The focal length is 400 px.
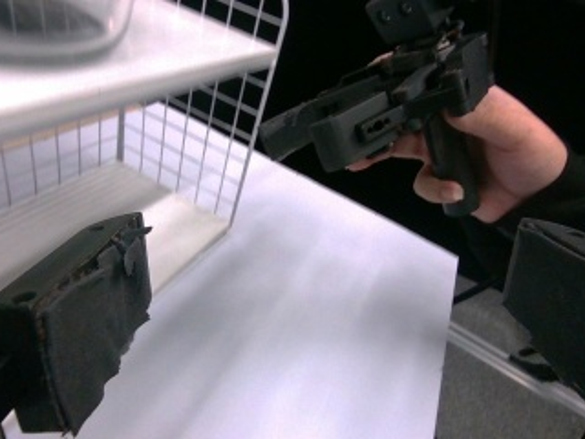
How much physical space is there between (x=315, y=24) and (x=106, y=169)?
712 millimetres

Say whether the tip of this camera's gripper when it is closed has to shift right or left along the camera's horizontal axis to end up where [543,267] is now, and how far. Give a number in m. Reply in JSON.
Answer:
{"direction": "right", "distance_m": 0.045}

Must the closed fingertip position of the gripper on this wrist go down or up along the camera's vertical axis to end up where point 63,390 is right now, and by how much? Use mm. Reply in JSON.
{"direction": "down", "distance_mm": 17}

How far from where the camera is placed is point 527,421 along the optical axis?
3.857 feet

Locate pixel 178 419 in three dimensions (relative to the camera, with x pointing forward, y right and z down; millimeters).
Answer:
(266, -77, 135)

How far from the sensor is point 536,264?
0.286 feet

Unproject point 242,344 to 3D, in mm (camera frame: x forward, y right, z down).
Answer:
(327, -42, 103)

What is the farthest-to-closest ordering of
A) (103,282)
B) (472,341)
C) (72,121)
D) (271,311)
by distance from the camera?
(472,341), (271,311), (72,121), (103,282)

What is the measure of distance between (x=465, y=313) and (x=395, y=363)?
1244 millimetres

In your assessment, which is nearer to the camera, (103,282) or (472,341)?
(103,282)

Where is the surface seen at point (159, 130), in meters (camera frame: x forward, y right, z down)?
(0.550, -0.184, -0.123)

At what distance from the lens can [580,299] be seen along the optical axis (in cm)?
7.6

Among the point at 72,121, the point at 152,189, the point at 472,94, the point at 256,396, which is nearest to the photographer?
the point at 72,121

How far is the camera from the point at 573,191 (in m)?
0.261

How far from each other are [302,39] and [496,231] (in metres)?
0.820

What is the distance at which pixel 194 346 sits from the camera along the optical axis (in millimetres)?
312

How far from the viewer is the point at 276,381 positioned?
0.310 m

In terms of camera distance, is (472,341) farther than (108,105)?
Yes

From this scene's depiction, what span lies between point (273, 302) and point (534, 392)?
1.297 meters

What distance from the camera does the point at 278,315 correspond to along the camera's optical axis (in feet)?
1.191

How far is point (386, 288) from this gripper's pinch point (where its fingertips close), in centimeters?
34.6

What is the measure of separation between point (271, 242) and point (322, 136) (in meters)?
0.249

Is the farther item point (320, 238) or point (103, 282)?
point (320, 238)

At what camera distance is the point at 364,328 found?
1.258 ft

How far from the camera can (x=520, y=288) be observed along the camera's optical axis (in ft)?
0.303

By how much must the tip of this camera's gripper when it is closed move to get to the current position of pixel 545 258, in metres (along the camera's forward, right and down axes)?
(-0.029, 0.045, 0.001)

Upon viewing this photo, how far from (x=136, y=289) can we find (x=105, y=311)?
12 millimetres
